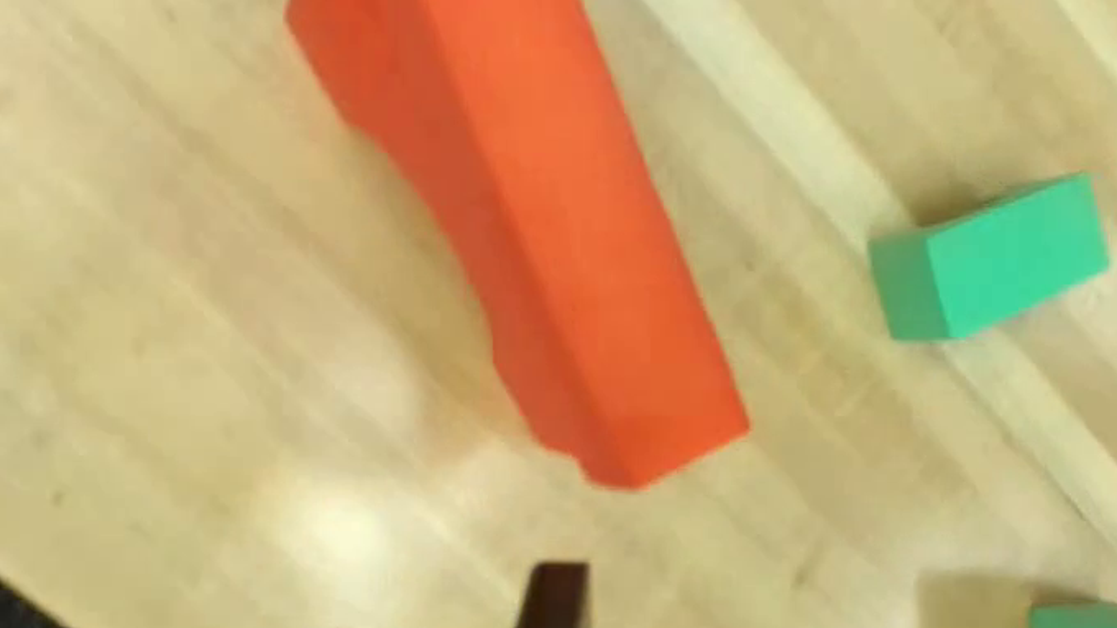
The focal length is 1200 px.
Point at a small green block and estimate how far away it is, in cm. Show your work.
Location: (961, 273)
Edges: (880, 302), (1101, 226)
Size in the image = sqrt((1101 - 880)**2 + (302 - 226)**2) = 234 px
Real size ~ 8.4 cm
Distance = focal length * real size / size in the image = 1200 * 8.4 / 234 = 43.1 cm
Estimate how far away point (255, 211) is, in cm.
36.0
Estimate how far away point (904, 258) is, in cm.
42.7
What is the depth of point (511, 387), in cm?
38.3
